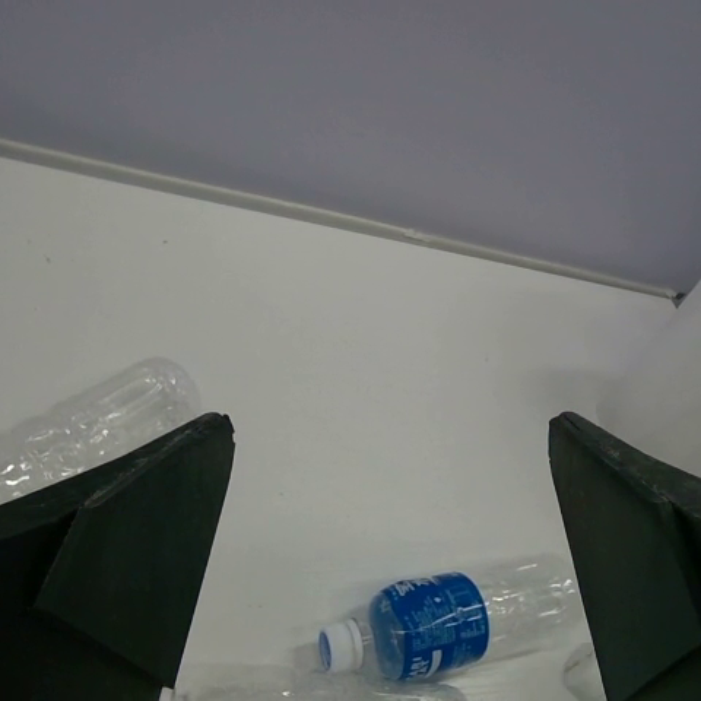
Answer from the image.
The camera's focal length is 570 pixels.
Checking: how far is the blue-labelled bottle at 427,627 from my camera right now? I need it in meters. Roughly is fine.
0.39 meters.
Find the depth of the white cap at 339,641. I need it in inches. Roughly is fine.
15 inches.
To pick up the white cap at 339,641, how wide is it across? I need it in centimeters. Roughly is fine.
3 centimeters.
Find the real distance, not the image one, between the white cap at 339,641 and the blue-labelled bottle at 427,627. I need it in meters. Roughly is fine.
0.06 meters.
